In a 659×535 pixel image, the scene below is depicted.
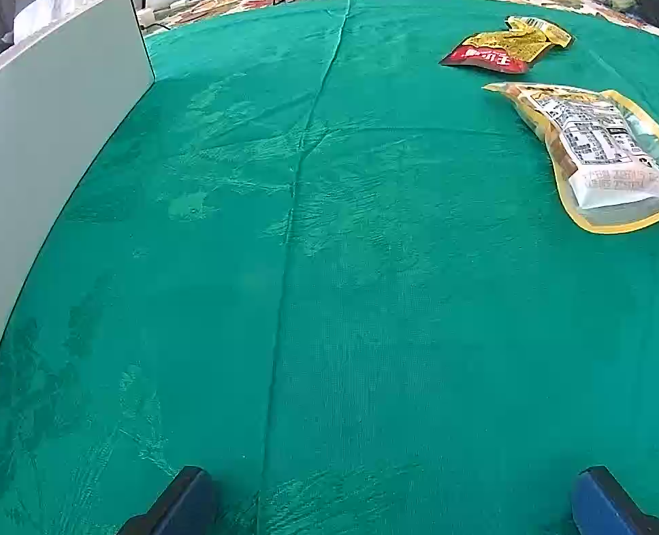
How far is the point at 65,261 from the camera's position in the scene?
0.614 feet

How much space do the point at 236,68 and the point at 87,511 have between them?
1.042 feet

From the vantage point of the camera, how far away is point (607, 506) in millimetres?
67

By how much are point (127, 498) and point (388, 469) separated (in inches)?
3.27

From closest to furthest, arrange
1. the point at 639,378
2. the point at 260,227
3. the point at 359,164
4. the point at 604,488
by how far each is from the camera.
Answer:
the point at 604,488, the point at 639,378, the point at 260,227, the point at 359,164

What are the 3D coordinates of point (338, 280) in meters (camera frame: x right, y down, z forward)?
(0.003, 0.004, 0.149)

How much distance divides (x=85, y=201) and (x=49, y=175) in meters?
0.036

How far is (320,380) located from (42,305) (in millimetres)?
148

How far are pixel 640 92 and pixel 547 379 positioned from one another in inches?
11.63

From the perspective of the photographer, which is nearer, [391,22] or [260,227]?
[260,227]

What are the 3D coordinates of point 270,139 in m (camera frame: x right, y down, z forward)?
(-0.033, -0.071, 0.223)

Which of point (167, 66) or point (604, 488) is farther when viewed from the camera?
point (167, 66)

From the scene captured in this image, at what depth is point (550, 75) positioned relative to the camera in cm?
26.2

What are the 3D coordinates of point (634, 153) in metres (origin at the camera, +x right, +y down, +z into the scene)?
(0.135, -0.061, 0.152)

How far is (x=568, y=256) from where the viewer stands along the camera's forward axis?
14.5 cm

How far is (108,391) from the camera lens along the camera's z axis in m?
0.133

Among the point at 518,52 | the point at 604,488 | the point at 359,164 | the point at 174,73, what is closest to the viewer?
the point at 604,488

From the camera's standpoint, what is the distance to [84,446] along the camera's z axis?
120mm

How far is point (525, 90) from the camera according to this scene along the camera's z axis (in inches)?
8.04

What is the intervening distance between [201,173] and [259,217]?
0.188 feet

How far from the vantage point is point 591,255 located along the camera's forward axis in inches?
5.66

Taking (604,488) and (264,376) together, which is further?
(264,376)

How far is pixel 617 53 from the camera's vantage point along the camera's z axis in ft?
1.049
